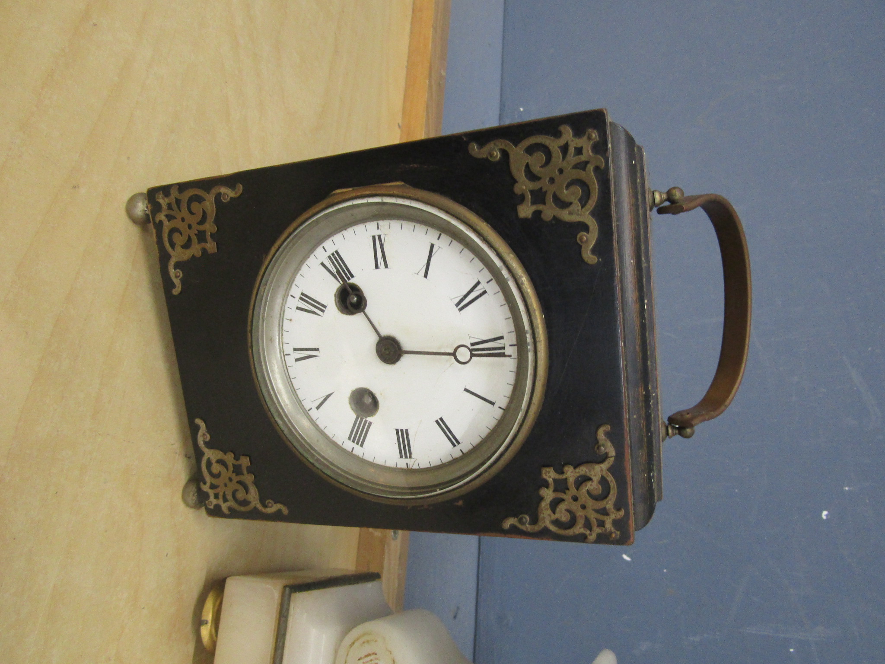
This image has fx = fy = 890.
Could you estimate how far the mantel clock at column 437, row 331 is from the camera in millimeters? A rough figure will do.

about 353 millimetres

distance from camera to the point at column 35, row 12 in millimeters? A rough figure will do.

about 349 millimetres

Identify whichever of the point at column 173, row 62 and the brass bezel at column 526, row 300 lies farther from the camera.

the point at column 173, row 62

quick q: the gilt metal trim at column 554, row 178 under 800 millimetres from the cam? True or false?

true

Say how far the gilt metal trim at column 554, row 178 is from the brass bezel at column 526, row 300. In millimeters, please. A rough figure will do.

about 47 millimetres

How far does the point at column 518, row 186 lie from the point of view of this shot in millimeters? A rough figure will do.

about 337 millimetres

